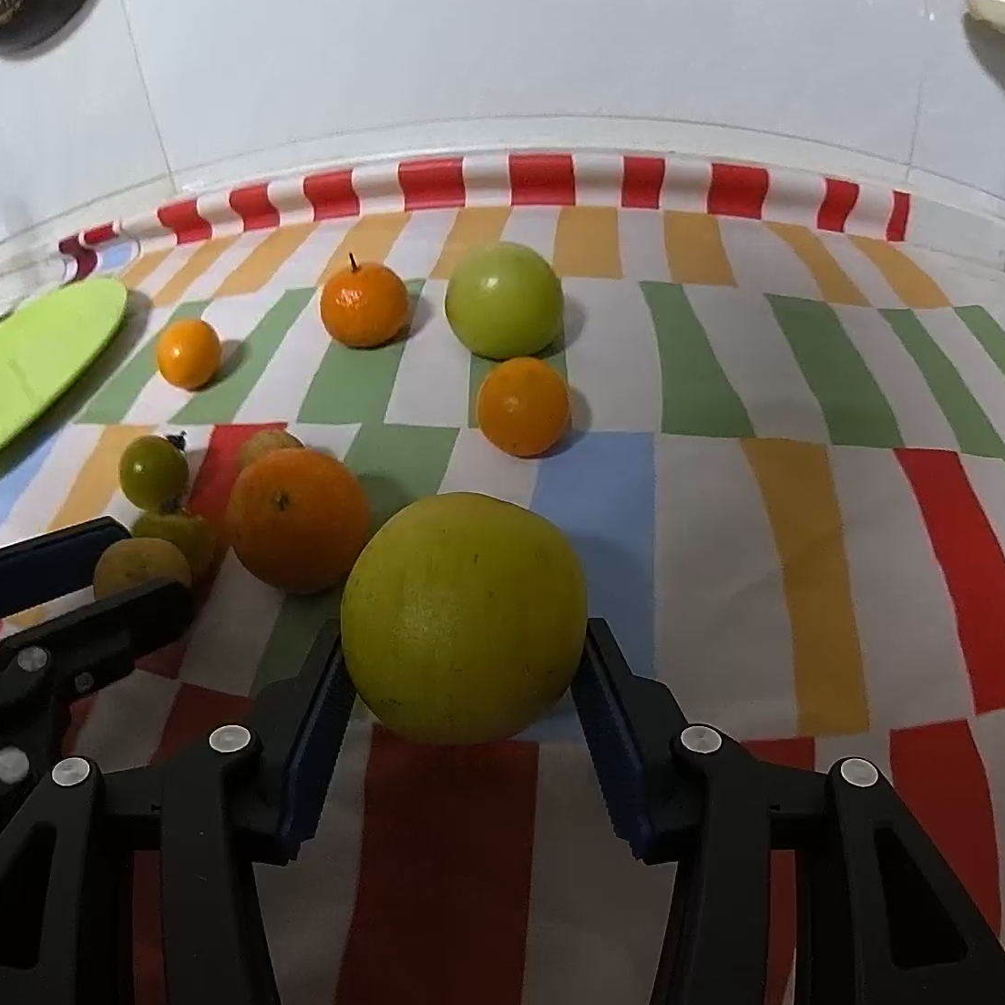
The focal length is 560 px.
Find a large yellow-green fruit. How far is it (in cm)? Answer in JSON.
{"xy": [463, 616], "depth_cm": 8.8}
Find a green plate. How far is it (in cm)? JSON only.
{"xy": [12, 374], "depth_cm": 29.1}
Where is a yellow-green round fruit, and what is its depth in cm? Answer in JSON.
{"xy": [134, 562], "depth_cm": 12.6}
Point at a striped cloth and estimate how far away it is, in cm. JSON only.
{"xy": [843, 492], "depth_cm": 16.4}
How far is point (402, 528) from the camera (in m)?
0.100
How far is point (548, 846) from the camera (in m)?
0.108
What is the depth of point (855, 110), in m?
0.256
